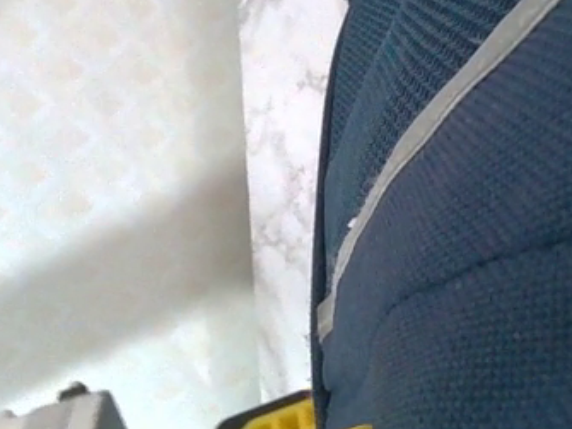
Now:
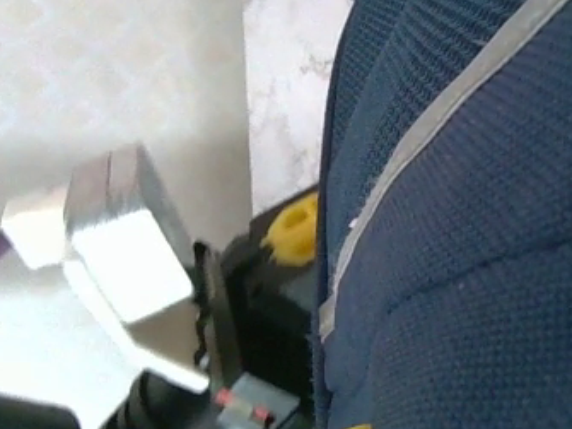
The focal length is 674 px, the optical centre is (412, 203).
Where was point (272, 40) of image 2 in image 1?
[268, 56]
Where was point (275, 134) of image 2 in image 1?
[273, 151]
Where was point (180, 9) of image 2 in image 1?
[176, 28]
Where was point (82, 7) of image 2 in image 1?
[79, 28]
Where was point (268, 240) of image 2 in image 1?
moved
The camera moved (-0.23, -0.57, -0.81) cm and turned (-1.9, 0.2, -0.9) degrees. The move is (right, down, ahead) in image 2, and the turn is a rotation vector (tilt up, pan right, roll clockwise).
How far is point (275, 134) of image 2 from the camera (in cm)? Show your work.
Match in image 1: (273, 151)
Lens distortion: small
Corrected for the turn = (273, 151) rotated by (1.9, -0.2, 0.9) degrees = (271, 126)
Shift in y = 126 - 134 = -8 px, too small to triangulate
Estimated depth ≈ 61.8 cm
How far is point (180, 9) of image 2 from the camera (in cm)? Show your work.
Match in image 1: (176, 28)
Lens distortion: small
Corrected for the turn = (176, 28) rotated by (1.9, -0.2, 0.9) degrees = (174, 0)
Shift in y = 0 - 9 = -9 px, too small to triangulate
Estimated depth ≈ 70.6 cm
